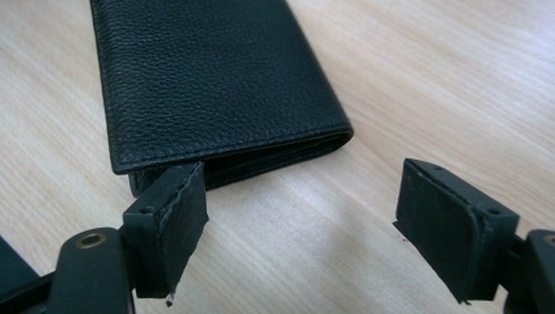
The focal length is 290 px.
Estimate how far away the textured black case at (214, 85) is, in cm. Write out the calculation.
True size ≈ 9.5 cm
Edge pixels: (103, 100), (322, 72)
Apparent size = √((322 − 103)² + (100 − 72)²) = 221 px
Depth = focal length × true size ÷ apparent size = 290 × 9.5 ÷ 221 = 12.5 cm
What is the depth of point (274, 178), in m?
0.13
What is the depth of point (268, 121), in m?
0.12
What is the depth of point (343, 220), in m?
0.12
